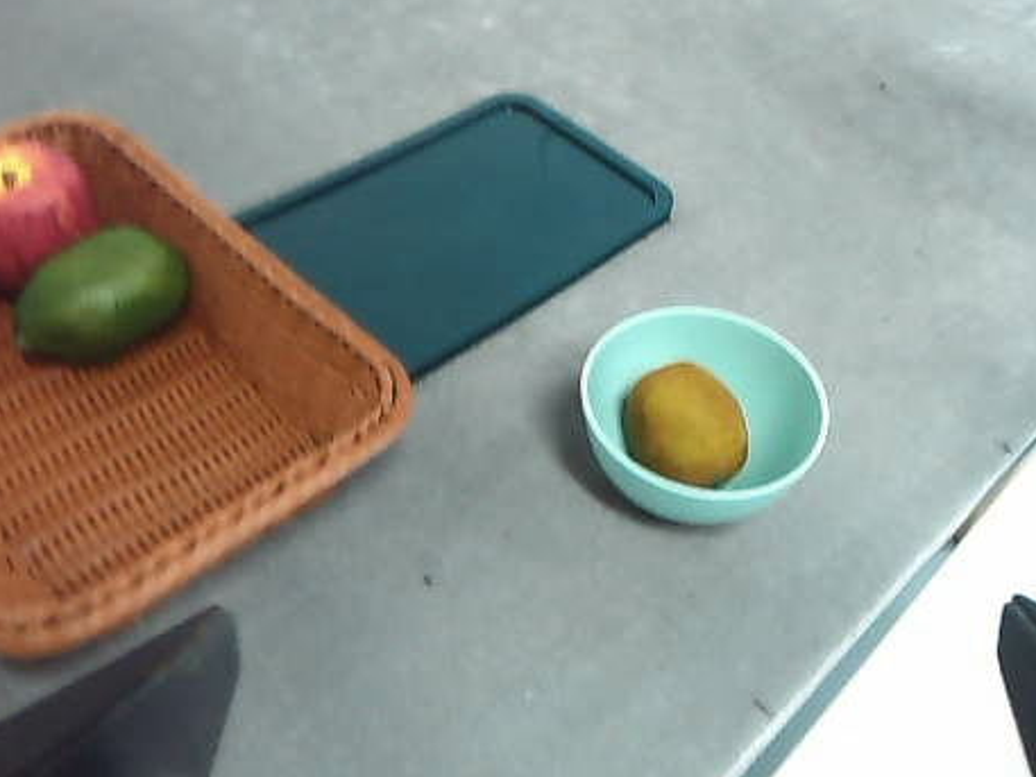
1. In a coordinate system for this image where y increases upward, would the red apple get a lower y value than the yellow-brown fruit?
no
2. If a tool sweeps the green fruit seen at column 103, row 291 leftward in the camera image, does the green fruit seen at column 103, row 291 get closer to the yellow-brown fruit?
no
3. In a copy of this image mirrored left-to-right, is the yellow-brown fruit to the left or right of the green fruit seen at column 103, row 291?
left
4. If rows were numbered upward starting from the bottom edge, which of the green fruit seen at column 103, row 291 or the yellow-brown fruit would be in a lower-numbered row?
the yellow-brown fruit
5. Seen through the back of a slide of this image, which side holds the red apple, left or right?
right
